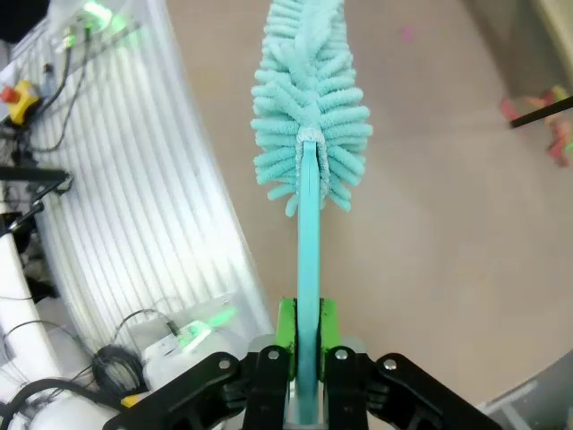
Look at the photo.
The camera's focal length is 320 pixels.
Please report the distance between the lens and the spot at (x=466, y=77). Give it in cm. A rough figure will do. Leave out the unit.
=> 36
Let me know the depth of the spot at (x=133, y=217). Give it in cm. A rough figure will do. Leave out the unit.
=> 57
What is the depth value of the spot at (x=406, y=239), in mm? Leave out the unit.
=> 387
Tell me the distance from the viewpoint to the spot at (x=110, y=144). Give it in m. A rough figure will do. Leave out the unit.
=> 0.56
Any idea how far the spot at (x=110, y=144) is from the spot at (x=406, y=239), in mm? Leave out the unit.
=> 555
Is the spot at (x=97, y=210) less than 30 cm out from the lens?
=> No.
